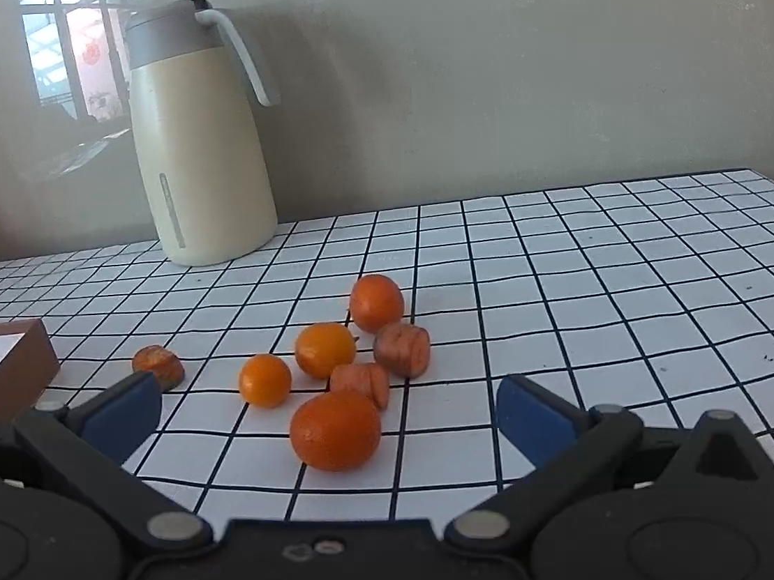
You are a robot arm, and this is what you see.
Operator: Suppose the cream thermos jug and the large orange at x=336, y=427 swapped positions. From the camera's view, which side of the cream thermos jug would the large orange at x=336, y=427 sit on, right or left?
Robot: left
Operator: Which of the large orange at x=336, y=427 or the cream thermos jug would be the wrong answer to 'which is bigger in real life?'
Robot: the large orange
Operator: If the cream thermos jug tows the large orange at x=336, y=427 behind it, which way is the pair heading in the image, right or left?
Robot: left
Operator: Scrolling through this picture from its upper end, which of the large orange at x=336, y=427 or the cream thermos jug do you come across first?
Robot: the cream thermos jug
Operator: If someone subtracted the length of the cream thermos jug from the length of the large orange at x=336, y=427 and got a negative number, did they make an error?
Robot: no
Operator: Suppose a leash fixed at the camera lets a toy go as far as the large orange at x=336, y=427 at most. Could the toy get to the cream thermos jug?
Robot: no
